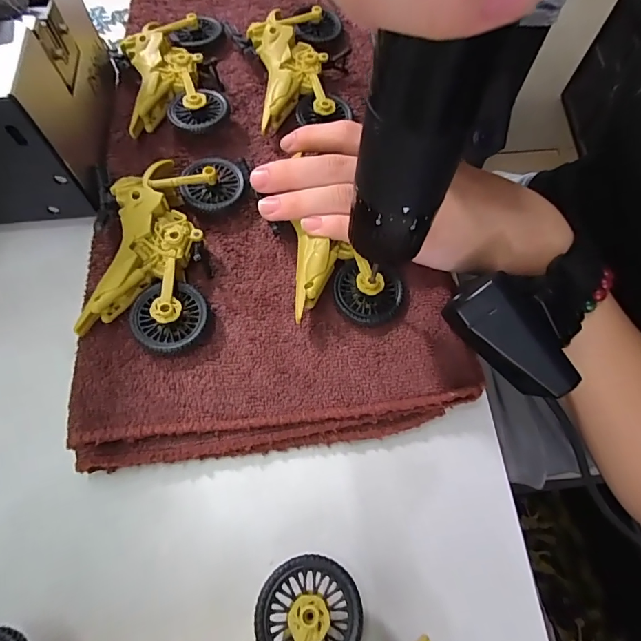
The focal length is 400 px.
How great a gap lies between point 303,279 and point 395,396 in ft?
0.245

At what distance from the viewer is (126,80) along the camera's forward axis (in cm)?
27.4

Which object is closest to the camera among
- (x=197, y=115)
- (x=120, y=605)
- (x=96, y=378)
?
(x=120, y=605)

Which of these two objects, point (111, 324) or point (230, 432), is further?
point (111, 324)

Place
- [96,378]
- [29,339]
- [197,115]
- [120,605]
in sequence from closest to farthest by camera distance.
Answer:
[120,605], [96,378], [29,339], [197,115]

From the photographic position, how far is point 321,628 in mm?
137

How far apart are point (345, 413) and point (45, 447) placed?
14.4cm

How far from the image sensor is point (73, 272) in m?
0.235

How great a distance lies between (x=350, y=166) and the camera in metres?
0.212

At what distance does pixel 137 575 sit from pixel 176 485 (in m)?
0.037

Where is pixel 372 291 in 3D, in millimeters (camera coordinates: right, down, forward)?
(27, -15, 209)

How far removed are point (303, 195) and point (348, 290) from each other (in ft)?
0.180

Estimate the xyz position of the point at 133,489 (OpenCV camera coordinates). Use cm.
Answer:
(-8.5, 7.7, 18.5)

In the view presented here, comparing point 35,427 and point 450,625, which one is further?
point 35,427

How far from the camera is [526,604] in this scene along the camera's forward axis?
0.547 feet

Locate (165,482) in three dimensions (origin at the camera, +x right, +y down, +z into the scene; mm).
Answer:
(-71, 74, 187)

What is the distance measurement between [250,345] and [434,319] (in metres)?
0.097

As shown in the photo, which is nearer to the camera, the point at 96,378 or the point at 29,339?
the point at 96,378

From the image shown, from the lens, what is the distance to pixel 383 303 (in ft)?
0.715

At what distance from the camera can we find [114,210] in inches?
8.93

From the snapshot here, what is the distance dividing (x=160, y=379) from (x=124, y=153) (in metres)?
0.146

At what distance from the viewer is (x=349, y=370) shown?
0.203 meters

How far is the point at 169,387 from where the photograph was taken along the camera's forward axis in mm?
199
